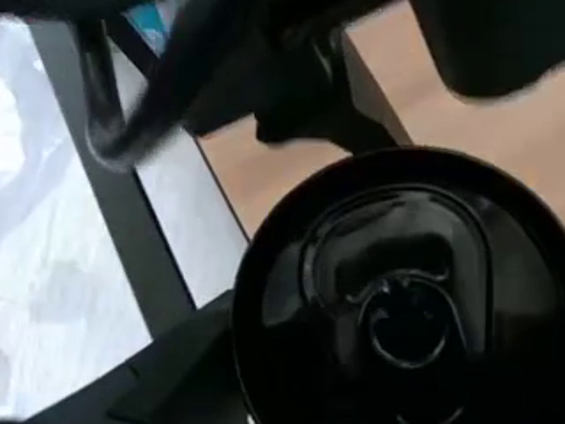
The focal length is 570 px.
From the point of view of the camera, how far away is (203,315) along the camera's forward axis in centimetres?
9.4

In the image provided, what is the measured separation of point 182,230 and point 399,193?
0.26 m

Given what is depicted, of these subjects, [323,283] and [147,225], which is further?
[147,225]

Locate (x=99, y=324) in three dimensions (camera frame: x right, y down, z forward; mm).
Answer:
(-103, 64, 337)

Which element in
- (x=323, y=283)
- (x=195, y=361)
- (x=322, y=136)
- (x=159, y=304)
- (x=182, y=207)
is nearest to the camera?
(x=195, y=361)

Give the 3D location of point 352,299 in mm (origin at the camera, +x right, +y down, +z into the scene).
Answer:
(12, 15, 99)

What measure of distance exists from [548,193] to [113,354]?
0.800ft

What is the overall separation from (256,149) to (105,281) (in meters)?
0.13

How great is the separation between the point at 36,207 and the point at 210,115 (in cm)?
26.5

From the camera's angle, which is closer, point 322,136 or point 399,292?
point 399,292

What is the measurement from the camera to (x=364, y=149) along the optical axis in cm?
16.5

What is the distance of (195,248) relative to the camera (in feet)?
1.10

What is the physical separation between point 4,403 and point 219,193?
16.8 cm

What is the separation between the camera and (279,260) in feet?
0.34

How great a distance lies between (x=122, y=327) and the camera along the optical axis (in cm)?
33.2

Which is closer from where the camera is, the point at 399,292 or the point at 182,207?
the point at 399,292

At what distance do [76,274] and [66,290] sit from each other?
0.01 metres

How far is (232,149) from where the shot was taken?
0.29m

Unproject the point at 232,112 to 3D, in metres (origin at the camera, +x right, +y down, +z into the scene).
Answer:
(-0.012, -0.025, 0.150)

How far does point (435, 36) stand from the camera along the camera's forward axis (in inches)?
3.31

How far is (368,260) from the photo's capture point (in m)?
0.10

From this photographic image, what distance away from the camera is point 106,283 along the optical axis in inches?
13.58

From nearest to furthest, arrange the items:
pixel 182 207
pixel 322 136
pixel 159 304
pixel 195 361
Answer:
pixel 195 361 < pixel 159 304 < pixel 322 136 < pixel 182 207
